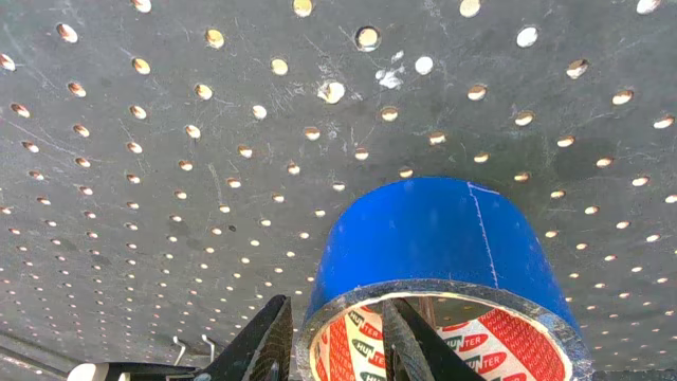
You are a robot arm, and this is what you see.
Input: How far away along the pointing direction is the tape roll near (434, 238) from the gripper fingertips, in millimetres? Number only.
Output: 11
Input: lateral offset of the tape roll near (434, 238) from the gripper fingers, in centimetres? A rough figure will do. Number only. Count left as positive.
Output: -3
